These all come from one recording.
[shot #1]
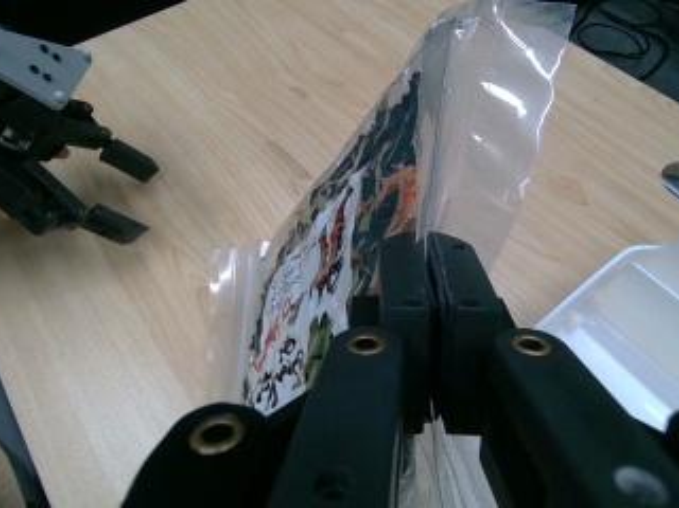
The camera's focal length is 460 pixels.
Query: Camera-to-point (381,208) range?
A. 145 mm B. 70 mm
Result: A
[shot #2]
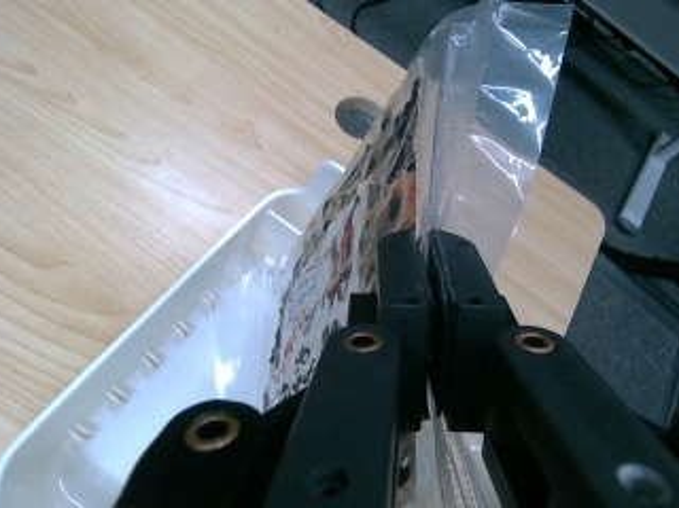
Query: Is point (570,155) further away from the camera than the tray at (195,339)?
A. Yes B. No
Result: A
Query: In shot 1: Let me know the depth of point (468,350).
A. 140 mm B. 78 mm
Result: B
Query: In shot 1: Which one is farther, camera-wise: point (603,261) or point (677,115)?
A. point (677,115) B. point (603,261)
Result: A
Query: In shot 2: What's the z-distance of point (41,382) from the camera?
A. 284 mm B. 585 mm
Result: A
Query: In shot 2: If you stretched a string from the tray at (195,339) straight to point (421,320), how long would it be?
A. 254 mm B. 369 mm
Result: A
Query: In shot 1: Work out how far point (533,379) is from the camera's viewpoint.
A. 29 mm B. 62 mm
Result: B
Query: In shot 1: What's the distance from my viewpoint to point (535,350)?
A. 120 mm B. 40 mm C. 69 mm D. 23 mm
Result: C
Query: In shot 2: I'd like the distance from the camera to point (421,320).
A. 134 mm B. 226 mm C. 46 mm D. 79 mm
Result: D
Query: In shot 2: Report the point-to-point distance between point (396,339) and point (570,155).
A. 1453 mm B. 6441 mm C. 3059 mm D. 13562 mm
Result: A
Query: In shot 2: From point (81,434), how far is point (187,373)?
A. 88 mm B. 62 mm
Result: B
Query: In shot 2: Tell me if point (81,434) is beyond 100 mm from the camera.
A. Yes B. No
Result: A
